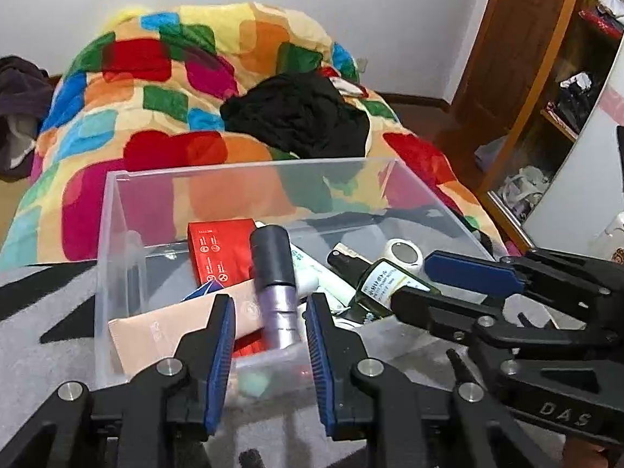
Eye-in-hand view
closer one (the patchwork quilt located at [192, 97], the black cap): black cap
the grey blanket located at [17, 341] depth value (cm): 17.7
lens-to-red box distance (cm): 24.4
